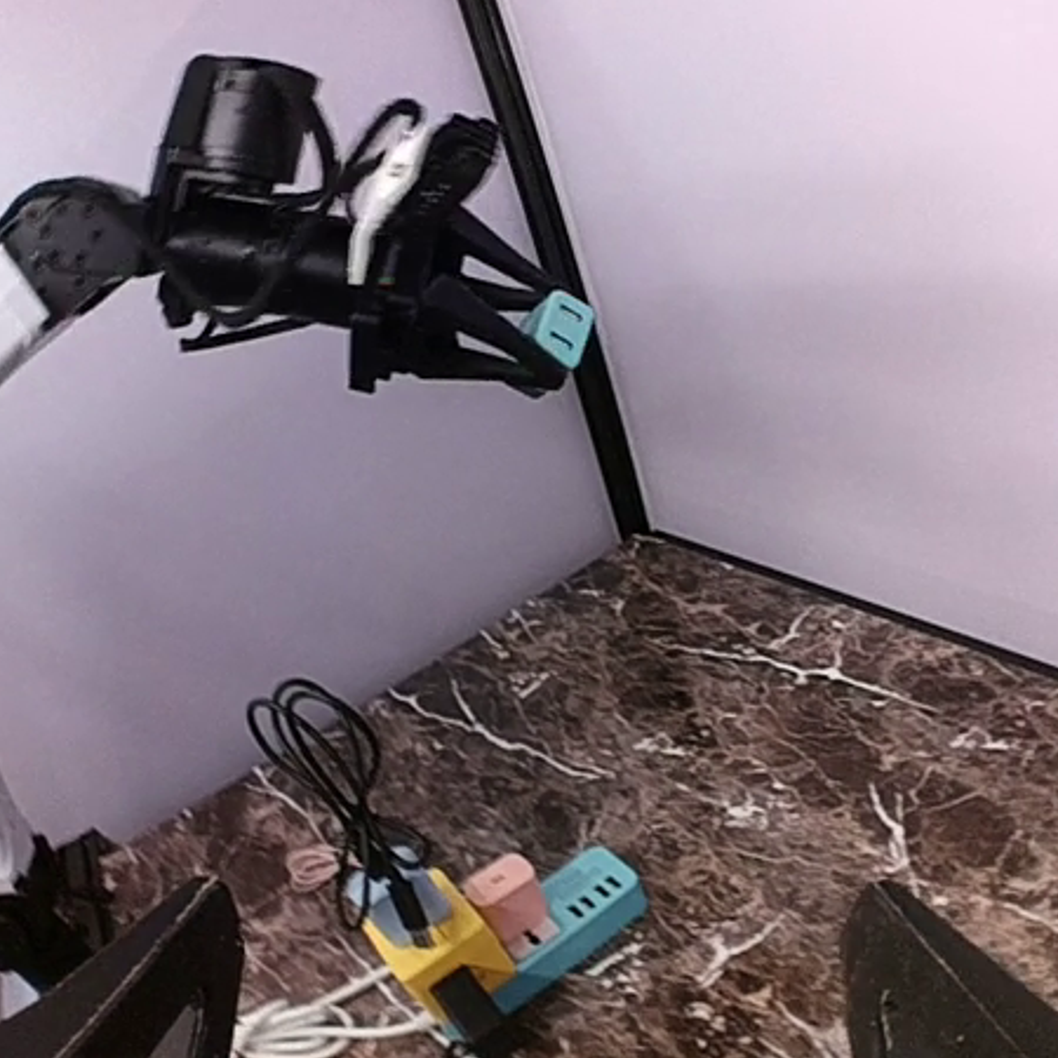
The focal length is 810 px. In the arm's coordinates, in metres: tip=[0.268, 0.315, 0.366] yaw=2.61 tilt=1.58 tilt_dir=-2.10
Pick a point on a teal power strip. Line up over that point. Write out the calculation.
Teal power strip: pixel (593, 892)
Where the gripper would land: below the picture
Offset right in the picture ≈ -0.061 m
Offset up in the picture ≈ 0.272 m
Picture right, in the arm's axes = (cos(yaw), sin(yaw)) = (cos(2.61), sin(2.61)) = (-0.862, 0.507)
Picture up, in the arm's axes = (-sin(yaw), cos(yaw)) = (-0.507, -0.862)
Move = offset right · picture right + offset up · picture up = -0.061 · (-0.862, 0.507) + 0.272 · (-0.507, -0.862) = (-0.085, -0.265) m
Target = tip + move = (0.268, 0.315) + (-0.085, -0.265) = (0.183, 0.050) m
Distance to move = √((-0.085)² + (-0.265)²) = 0.278 m
Already lined up (within 0.02 m)? 0.278 ≥ 0.02, so no
